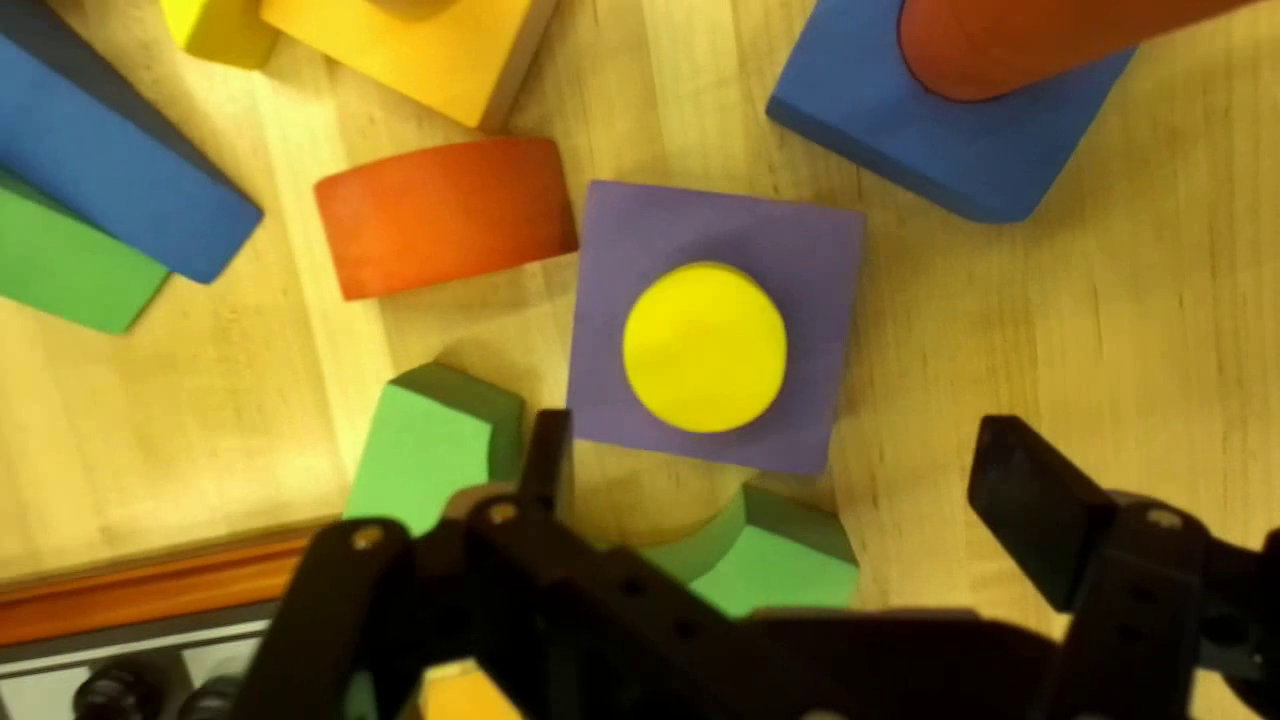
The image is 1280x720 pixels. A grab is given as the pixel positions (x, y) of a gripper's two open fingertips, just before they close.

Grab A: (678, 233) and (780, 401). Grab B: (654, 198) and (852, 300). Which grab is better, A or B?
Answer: A

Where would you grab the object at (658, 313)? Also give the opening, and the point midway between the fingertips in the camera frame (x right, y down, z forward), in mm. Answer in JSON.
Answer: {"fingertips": [[595, 317], [814, 349]], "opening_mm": 59, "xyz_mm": [17, -7, 196]}

